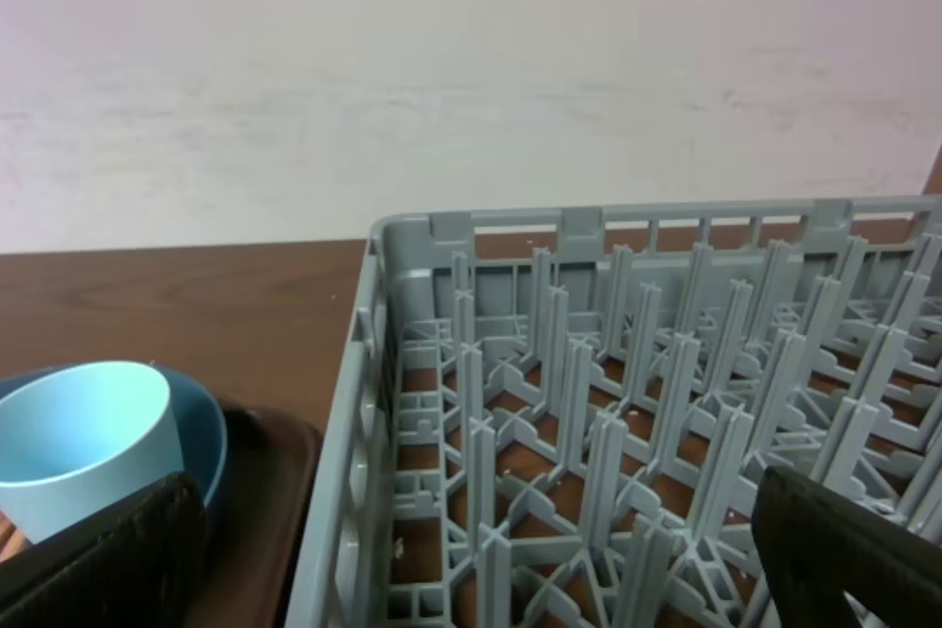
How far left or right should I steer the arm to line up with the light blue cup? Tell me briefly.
Approximately 0.189 metres to the left.
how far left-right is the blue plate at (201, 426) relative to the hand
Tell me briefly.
Best guess: 0.142 metres to the left.
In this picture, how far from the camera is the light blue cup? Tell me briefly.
0.269 metres or so.
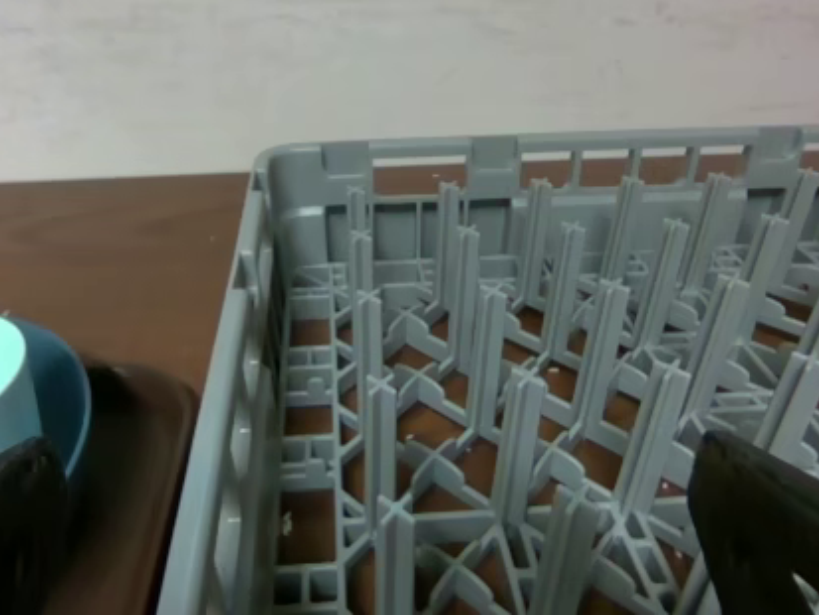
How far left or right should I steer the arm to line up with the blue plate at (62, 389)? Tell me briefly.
Approximately 0.142 metres to the left.
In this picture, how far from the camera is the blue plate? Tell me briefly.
0.300 metres or so.
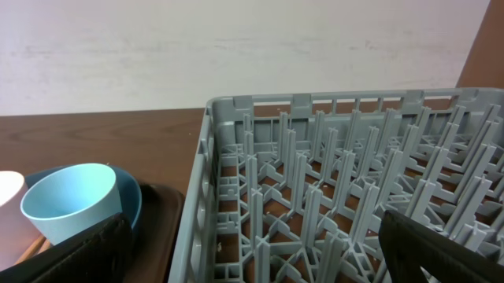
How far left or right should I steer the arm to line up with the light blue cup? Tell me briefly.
Approximately 0.189 metres to the left.
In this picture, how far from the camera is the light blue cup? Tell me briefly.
0.269 metres or so.
